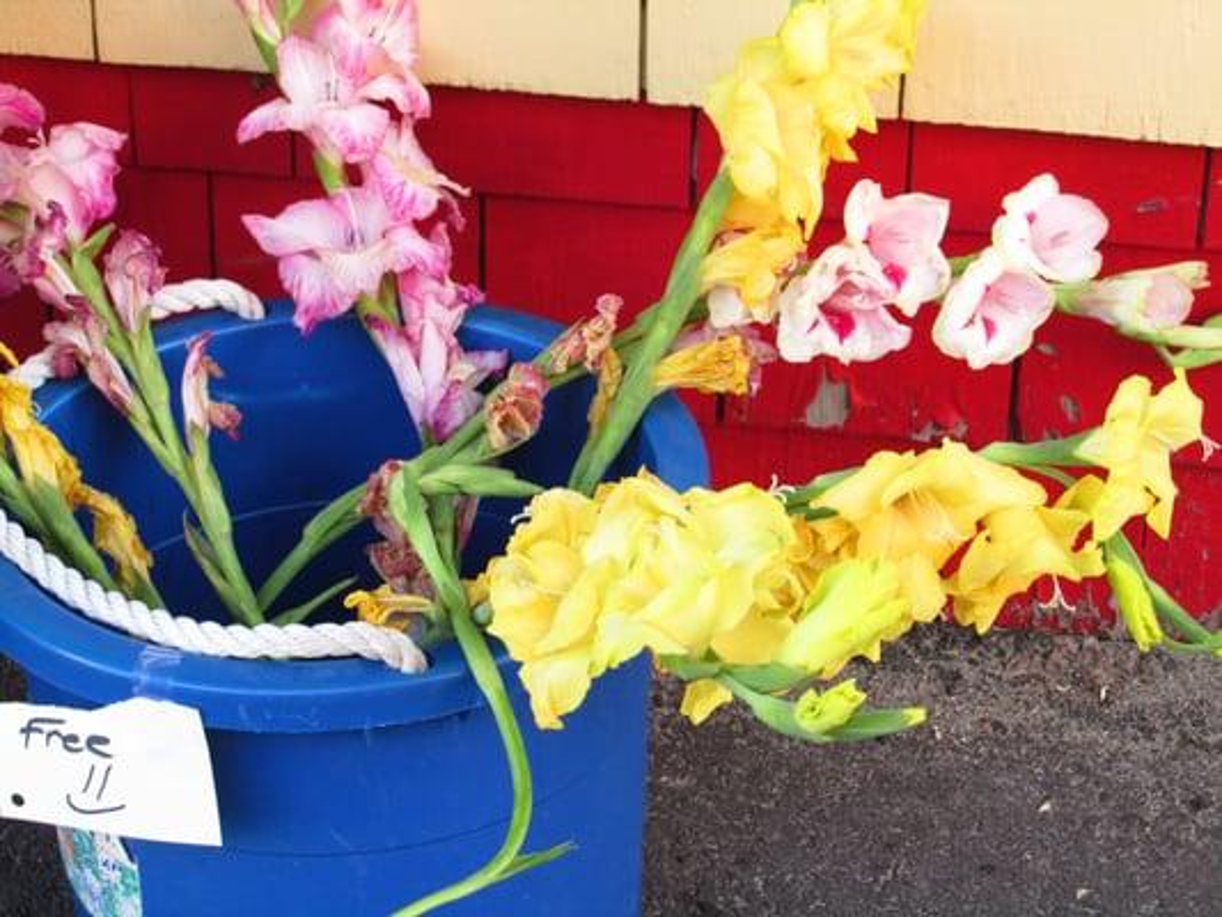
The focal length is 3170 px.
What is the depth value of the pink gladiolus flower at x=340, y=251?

1.809 m.

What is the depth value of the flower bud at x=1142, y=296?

1.726 m.

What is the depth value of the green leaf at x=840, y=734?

1.504 m.

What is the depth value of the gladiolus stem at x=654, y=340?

1.771 m.

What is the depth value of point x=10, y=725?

1.669 m.

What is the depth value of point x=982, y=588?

1.675 m.

